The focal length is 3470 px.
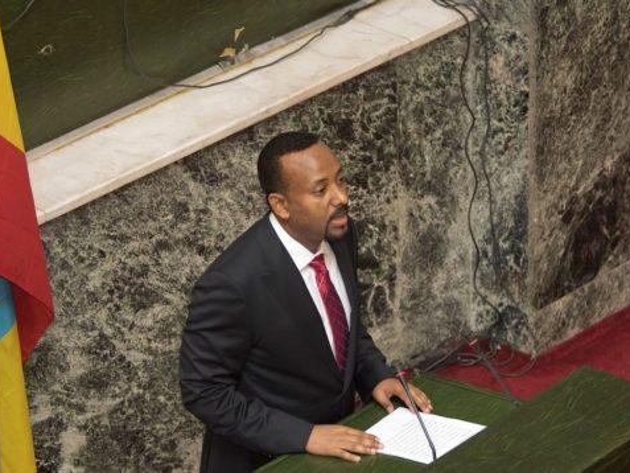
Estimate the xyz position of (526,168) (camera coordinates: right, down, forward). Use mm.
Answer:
(769, -248, 12618)

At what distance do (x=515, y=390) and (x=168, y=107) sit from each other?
2221 millimetres

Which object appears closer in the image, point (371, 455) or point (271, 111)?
point (371, 455)

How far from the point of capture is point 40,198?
10.4m

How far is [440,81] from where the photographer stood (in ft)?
40.8

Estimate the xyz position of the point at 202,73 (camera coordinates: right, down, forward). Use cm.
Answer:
(-38, -55, 1165)

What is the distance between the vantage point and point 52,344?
419 inches

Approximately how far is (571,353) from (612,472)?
18.6 ft

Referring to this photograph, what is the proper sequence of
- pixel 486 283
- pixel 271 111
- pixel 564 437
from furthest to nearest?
1. pixel 486 283
2. pixel 271 111
3. pixel 564 437

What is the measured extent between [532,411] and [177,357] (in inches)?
133

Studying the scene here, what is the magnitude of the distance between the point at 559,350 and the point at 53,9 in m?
3.44

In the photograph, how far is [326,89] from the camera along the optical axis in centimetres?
1158

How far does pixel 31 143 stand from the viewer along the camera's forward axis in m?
10.9

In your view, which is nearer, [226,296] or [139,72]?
[226,296]

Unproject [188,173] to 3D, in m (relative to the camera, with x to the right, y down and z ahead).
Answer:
(-0.40, -0.20, 10.96)

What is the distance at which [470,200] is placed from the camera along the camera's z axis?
511 inches

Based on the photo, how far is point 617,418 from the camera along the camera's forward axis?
799 cm

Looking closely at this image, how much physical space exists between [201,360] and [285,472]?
17.9 inches

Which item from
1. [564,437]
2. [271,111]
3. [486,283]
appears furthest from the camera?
[486,283]

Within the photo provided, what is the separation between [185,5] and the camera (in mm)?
11388

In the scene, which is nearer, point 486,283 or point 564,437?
point 564,437

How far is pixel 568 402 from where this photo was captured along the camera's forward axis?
324 inches

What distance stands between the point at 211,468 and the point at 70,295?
64.9 inches
